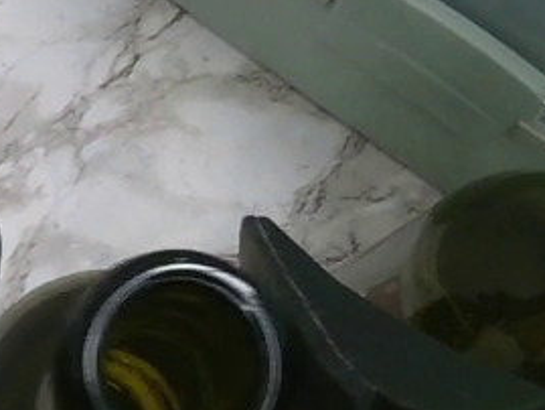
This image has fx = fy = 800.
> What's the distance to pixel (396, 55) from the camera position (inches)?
13.5 inches
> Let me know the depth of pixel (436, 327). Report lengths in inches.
8.9 inches
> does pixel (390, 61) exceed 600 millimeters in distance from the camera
Nope
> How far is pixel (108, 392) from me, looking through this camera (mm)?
97 millimeters
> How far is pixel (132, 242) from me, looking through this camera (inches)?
15.5 inches
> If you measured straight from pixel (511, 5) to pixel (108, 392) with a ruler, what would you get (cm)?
26.3 centimeters
